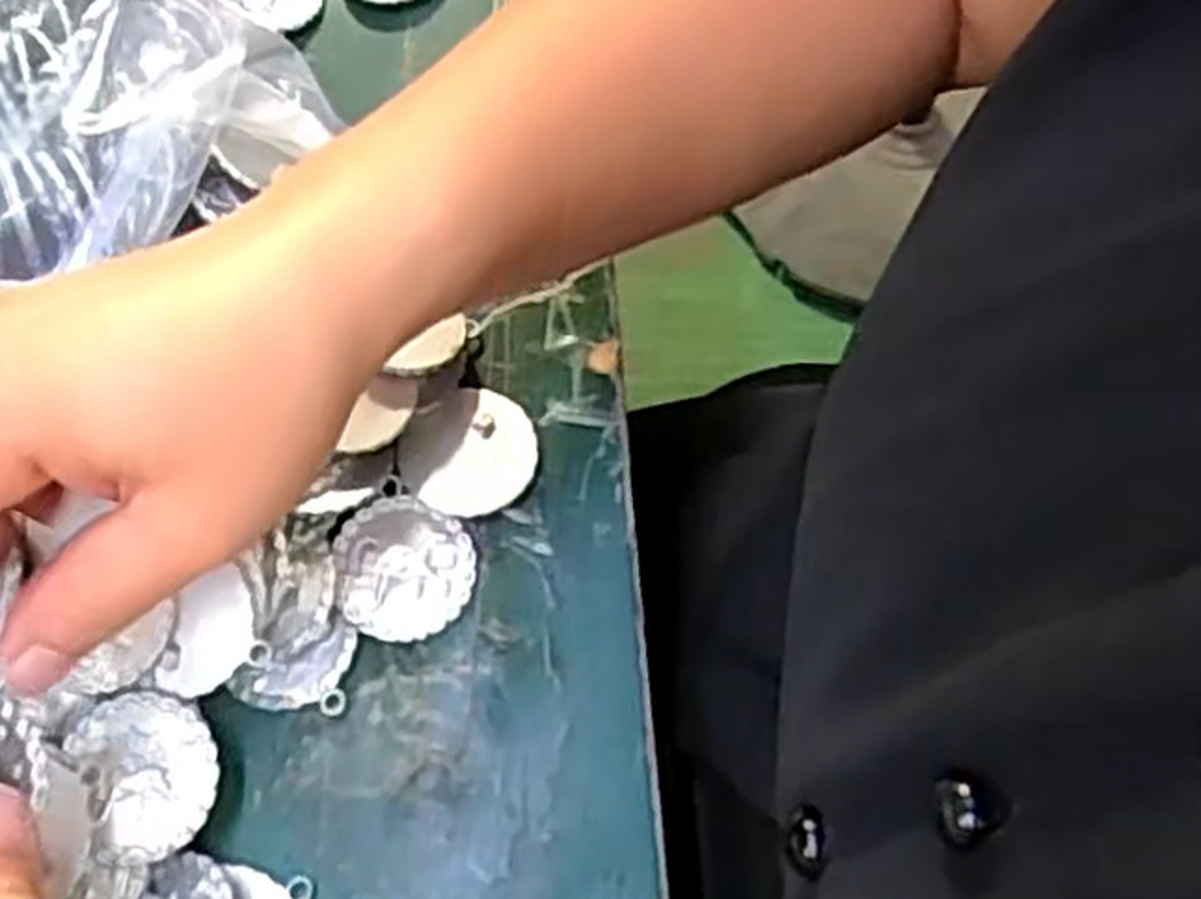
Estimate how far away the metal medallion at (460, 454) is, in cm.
34.3
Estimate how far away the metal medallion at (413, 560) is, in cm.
32.8
